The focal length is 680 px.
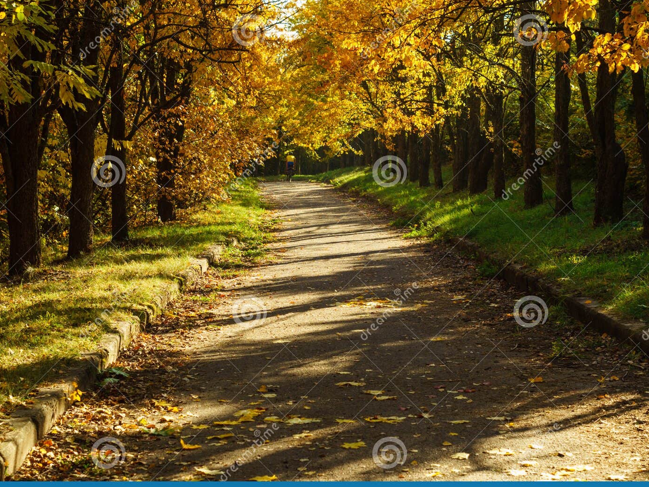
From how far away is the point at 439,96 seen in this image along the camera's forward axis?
80.9ft

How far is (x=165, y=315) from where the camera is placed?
924 centimetres

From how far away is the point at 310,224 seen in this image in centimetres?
2277

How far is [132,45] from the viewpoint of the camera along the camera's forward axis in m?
13.8

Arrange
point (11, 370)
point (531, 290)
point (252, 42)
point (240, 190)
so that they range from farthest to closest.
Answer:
point (240, 190) → point (252, 42) → point (531, 290) → point (11, 370)

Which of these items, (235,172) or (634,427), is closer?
(634,427)

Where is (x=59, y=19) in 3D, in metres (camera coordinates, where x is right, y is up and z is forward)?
(-4.22, 3.57, 10.79)

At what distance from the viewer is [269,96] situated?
22.0 m

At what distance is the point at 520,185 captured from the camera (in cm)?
2088

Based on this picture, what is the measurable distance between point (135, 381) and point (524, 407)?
3.59 meters

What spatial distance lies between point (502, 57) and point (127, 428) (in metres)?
14.4

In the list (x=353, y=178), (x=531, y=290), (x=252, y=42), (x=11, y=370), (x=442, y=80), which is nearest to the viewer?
(x=11, y=370)

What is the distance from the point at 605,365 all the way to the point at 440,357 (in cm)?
160

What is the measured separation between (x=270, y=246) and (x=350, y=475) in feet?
43.4

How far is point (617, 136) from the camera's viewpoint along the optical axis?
15118 millimetres

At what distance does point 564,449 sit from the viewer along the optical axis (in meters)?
4.59

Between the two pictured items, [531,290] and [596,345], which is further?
[531,290]

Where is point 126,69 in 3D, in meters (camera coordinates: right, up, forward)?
(-4.31, 3.79, 14.77)

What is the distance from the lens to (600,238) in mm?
11323

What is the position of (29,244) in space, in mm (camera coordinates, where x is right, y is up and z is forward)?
(-4918, -20, 11256)

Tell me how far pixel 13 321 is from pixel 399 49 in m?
7.30

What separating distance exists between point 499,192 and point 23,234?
13.1 meters

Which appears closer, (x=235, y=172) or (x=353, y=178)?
(x=235, y=172)
